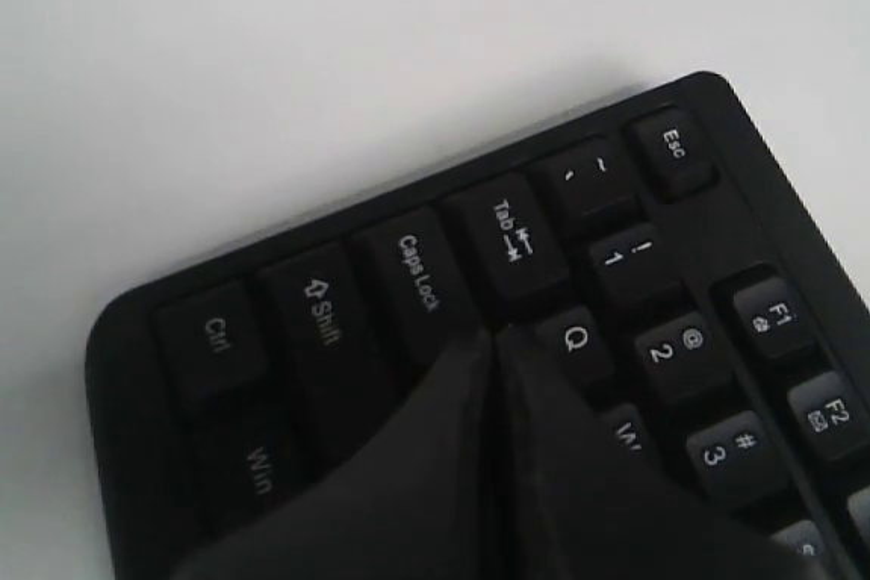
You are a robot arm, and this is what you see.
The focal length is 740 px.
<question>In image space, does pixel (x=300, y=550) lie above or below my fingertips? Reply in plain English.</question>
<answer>Pixel (x=300, y=550) appears below the fingertips in the shot.</answer>
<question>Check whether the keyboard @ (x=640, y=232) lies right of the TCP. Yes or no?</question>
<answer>yes</answer>
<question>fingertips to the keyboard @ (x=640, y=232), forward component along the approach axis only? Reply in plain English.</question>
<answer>Along the gripper's pointing direction, the keyboard @ (x=640, y=232) lies ahead of the fingertips by 32 mm.</answer>
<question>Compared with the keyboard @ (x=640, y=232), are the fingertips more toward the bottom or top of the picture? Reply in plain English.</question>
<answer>The fingertips are closer to the bottom edge than the keyboard @ (x=640, y=232).</answer>
